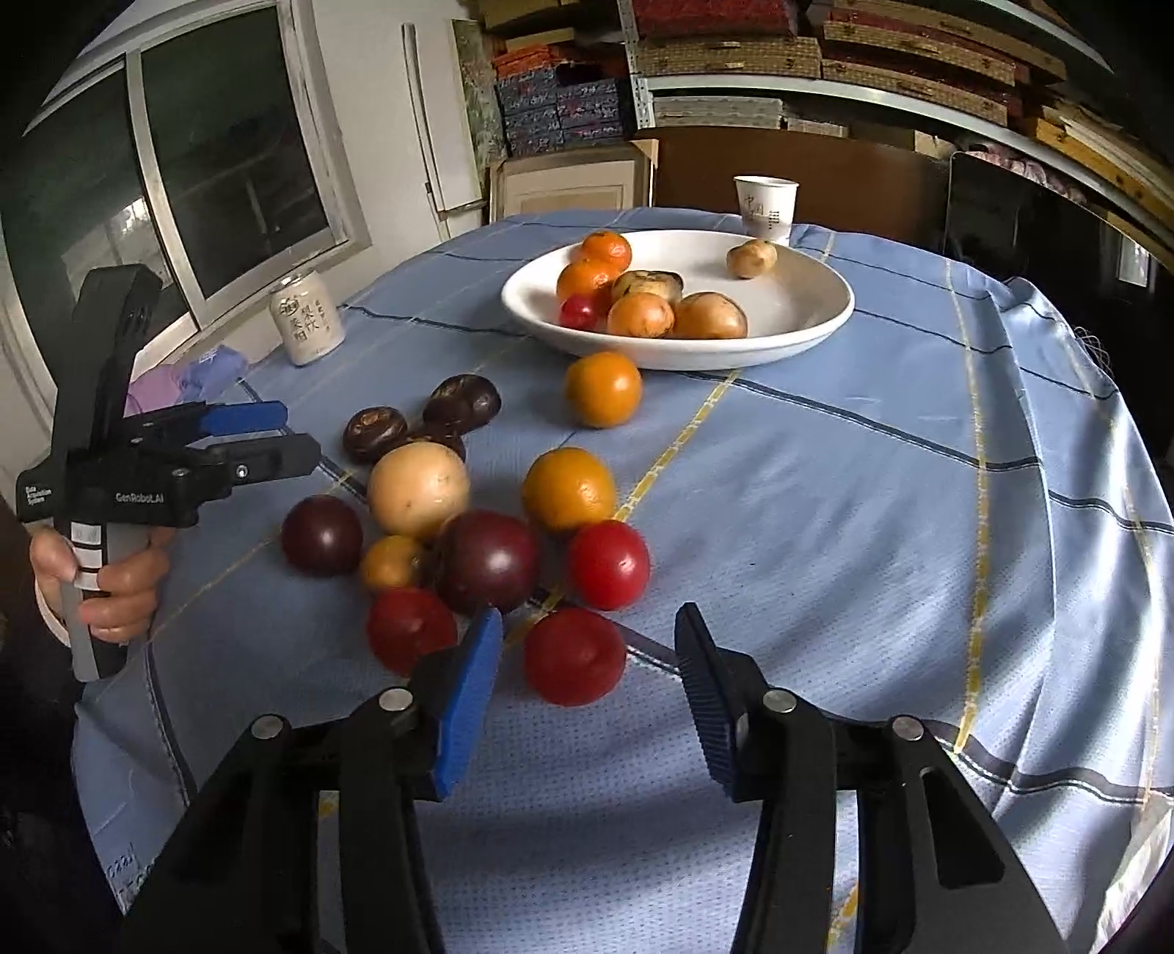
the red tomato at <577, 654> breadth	3 cm.
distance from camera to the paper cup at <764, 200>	38 cm.
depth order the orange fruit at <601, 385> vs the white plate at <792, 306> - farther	The white plate.
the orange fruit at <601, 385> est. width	4 cm.
